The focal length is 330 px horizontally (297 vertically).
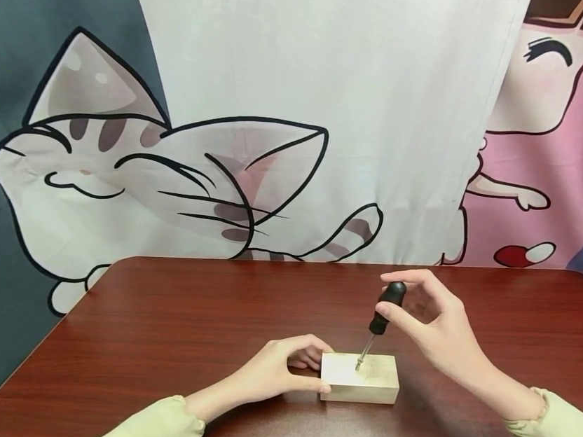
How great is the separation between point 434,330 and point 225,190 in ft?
1.37

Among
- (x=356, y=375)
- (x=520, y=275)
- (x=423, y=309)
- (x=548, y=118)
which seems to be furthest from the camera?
(x=520, y=275)

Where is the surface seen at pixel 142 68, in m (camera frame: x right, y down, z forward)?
(-0.207, -0.233, 0.483)

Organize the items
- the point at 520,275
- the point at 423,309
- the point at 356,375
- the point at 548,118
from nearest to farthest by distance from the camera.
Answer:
the point at 423,309 → the point at 356,375 → the point at 548,118 → the point at 520,275

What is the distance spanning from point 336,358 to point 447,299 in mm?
194

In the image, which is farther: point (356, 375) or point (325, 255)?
point (325, 255)

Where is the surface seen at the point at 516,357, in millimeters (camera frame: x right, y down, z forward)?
(342, 235, 466)

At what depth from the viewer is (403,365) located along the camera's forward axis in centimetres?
46.9

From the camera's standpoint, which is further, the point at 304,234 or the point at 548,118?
the point at 304,234

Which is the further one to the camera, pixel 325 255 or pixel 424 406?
pixel 325 255

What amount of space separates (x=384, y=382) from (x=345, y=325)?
0.15 meters

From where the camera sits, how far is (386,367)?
42.5cm

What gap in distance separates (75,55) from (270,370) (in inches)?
21.03

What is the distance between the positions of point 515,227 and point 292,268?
0.45 metres

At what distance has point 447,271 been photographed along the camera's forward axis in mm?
672

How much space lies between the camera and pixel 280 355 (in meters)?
0.42

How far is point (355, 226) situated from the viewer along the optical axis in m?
0.61

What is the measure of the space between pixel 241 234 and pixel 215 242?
0.06 meters

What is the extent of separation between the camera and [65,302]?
0.59 metres

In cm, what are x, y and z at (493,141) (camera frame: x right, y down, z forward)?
(32.1, -13.6, 50.2)

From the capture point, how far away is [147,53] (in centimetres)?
47.4

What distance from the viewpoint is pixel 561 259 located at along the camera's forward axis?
0.62 metres

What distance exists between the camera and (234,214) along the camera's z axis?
2.031 ft
